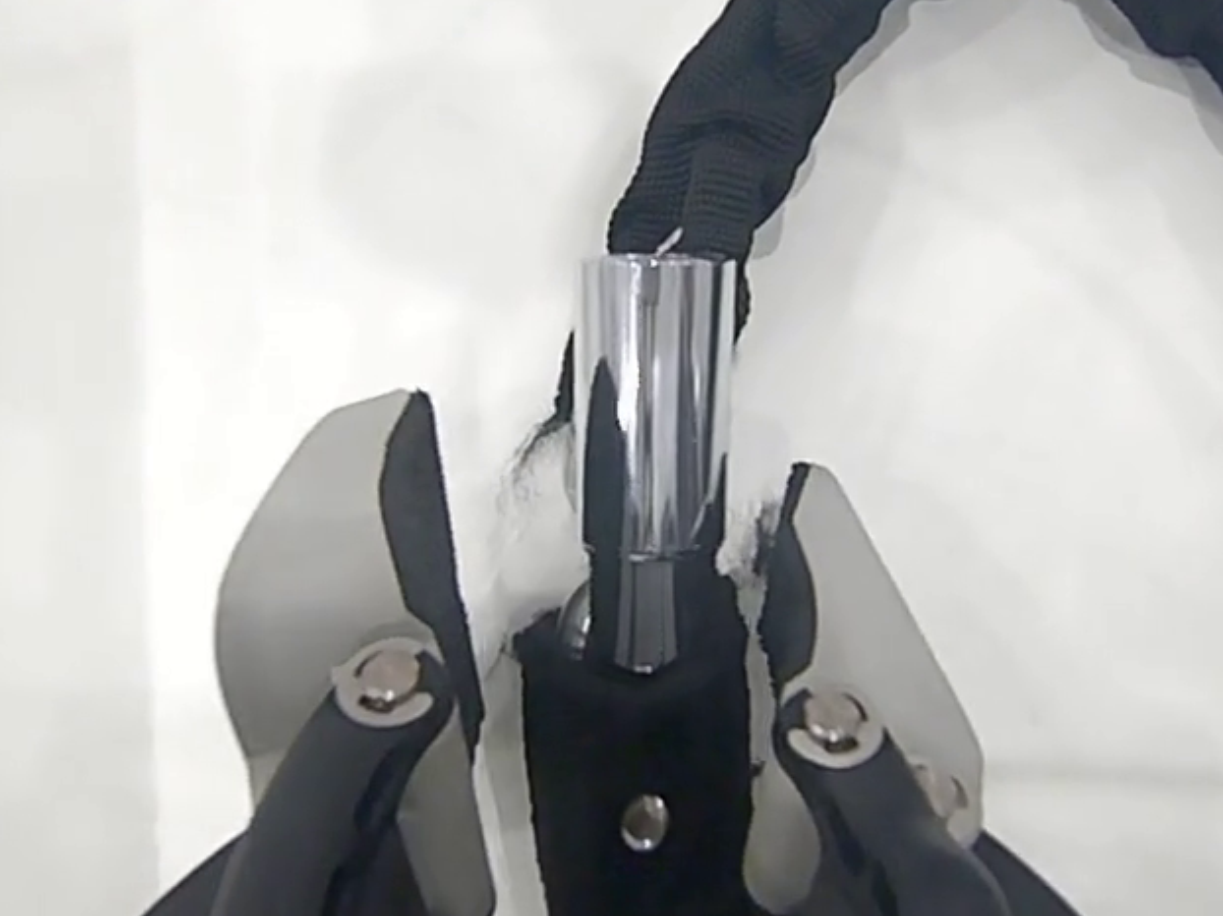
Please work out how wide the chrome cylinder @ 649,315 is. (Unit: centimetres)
My estimate is 1.8 cm.
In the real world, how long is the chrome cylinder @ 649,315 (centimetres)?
I'd say 4.8 cm.
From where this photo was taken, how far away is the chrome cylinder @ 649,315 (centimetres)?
Roughly 10.9 cm.
